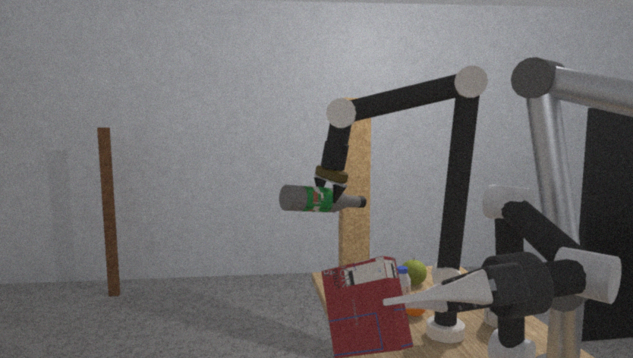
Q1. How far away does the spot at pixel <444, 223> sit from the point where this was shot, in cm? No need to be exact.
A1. 103 centimetres

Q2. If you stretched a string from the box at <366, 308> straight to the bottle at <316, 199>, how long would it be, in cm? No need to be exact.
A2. 59 centimetres

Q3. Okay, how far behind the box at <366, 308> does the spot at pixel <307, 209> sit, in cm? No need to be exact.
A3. 58 centimetres

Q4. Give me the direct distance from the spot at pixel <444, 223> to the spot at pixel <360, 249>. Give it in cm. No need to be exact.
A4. 159 centimetres

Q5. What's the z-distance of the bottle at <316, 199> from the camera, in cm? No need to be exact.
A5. 104 centimetres

